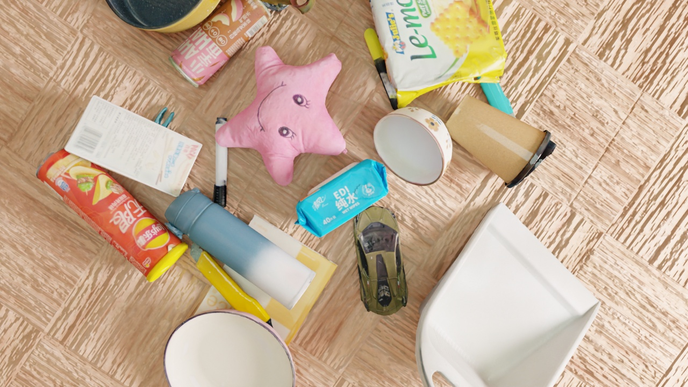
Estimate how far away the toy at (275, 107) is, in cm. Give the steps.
Edges: (275, 52), (275, 182)
Physical size across the line of sight ≈ 18.0 cm
Apparent size = 182 - 52 = 130 px
Focal length ≈ 490 px
Depth = focal length · physical size / apparent size = 490 · 18.0 / 130 = 67.8 cm
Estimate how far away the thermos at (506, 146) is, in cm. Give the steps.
Edges: (461, 100), (537, 165)
Physical size across the line of sight ≈ 13.9 cm
Apparent size = √((537 - 461)² + (165 - 100)²) = 100 px
Depth = focal length · physical size / apparent size = 490 · 13.9 / 100 = 68.1 cm
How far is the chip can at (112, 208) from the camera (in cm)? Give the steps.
Edges: (50, 153), (171, 266)
Physical size across the line of sight ≈ 23.2 cm
Apparent size = √((171 - 50)² + (266 - 153)²) = 166 px
Depth = focal length · physical size / apparent size = 490 · 23.2 / 166 = 68.5 cm
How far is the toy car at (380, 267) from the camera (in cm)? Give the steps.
Edges: (371, 205), (387, 315)
Physical size across the line of sight ≈ 16.0 cm
Apparent size = √((387 - 371)² + (315 - 205)²) = 111 px
Depth = focal length · physical size / apparent size = 490 · 16.0 / 111 = 70.6 cm
